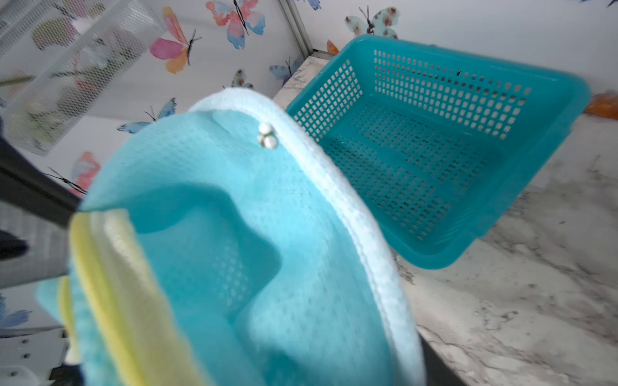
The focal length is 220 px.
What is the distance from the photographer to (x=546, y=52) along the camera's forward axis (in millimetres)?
300

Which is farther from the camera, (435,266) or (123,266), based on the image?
(435,266)

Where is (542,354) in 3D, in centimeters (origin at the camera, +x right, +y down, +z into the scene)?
(24.7, 16.3, 23.0)

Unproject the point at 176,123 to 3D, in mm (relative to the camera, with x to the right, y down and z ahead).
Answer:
(-55, -26, 88)

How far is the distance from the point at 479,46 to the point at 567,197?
0.810 ft

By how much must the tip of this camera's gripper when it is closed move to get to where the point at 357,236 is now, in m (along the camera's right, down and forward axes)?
(0.014, -0.038, -0.028)

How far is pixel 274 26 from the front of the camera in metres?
0.609

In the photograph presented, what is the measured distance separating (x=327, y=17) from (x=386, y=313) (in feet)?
2.100

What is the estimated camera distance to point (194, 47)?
52.3 centimetres

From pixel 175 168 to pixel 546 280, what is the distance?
1.260 ft

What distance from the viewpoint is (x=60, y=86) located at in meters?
0.303

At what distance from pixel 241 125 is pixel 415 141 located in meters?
0.378

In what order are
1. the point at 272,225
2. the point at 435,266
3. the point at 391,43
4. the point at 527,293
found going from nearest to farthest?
the point at 272,225
the point at 435,266
the point at 527,293
the point at 391,43

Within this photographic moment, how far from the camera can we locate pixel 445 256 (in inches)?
8.39

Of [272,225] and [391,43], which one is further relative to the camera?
[391,43]

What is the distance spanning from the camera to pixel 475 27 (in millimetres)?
339

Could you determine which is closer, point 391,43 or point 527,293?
point 527,293

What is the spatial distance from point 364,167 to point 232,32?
18.86 inches

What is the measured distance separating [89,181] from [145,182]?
24.22 inches

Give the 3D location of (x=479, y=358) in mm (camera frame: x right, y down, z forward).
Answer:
(194, 179, 247)

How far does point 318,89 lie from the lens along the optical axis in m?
0.403

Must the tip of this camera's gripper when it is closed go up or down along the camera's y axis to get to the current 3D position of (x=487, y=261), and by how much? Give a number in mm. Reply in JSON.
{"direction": "down", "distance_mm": 34}

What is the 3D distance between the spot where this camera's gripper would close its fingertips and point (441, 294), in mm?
268

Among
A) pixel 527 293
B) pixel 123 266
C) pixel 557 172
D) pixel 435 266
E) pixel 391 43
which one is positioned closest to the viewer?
pixel 123 266

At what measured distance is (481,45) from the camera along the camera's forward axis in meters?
0.350

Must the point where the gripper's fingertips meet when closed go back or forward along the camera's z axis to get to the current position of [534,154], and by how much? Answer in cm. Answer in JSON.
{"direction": "forward", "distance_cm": 12.2}

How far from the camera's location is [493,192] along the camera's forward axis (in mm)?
223
